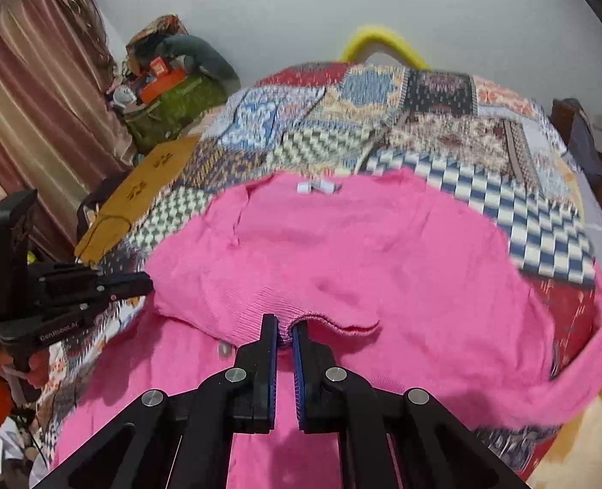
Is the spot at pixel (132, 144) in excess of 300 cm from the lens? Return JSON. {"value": false}
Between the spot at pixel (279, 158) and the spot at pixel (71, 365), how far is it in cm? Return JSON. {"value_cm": 50.5}
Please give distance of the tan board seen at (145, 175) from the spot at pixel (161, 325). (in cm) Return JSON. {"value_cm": 67.6}
